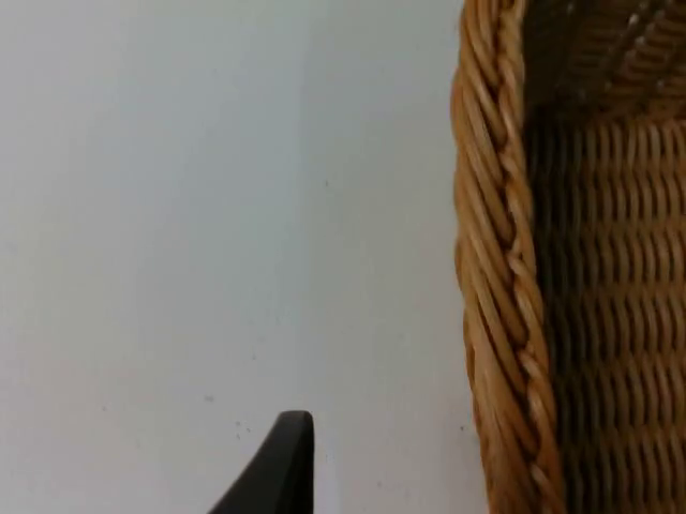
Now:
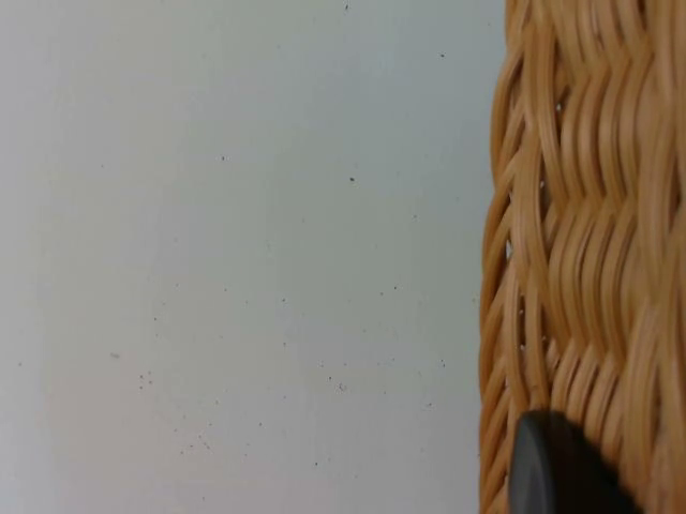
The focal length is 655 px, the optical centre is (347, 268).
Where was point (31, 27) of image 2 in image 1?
[116, 22]
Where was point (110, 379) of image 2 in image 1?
[202, 414]
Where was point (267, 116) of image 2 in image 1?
[374, 104]
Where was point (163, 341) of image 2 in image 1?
[262, 368]
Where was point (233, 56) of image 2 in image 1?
[333, 41]
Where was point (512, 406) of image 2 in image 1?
moved
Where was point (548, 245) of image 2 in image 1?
moved
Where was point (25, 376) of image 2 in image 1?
[105, 409]
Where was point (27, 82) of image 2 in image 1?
[112, 80]
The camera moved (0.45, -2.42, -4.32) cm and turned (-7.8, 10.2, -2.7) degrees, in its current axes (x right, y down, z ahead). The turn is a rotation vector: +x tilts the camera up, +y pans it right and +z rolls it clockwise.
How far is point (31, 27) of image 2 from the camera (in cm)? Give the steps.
In image 1: (116, 22)
Lens distortion: small
Corrected for the turn = (116, 22) rotated by (7.8, -10.2, 2.7) degrees = (-31, -129)
Disparity in y = -129 - 27 = -156 px
Pixels from centre = -129 - 268 = -397 px
Depth = (focal length · move down - pixels from centre · move ahead) / disparity = (655 · (-2.42) - (-397) · (-4.32)) / (-156) = (-1585.1 - 1715.04) / (-156) = -3300.14 / (-156) = 21.2 cm
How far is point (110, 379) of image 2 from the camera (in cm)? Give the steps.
In image 1: (202, 414)
Lens distortion: small
Corrected for the turn = (202, 414) rotated by (7.8, -10.2, 2.7) degrees = (73, 318)
Disparity in y = 318 - 379 = -61 px
Pixels from centre = 318 - 268 = 50 px
Depth = (focal length · move down - pixels from centre · move ahead) / disparity = (655 · (-2.42) - 50 · (-4.32)) / (-61) = (-1585.1 - (-216)) / (-61) = -1369.1 / (-61) = 22.4 cm
